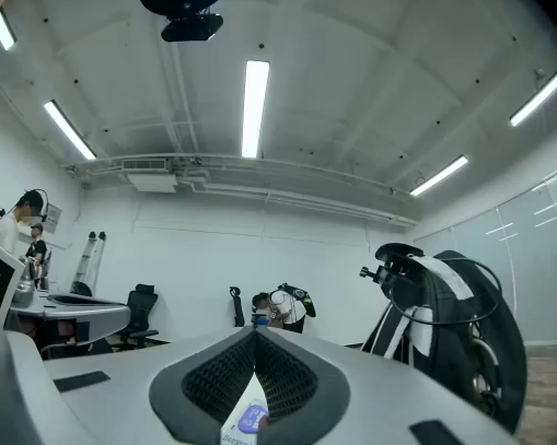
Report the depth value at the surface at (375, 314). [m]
3.18 m.

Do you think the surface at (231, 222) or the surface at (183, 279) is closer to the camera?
The surface at (183, 279).

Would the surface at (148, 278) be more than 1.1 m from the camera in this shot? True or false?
True.

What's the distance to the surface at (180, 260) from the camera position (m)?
2.57 m.

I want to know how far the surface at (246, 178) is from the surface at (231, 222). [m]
0.93 m.

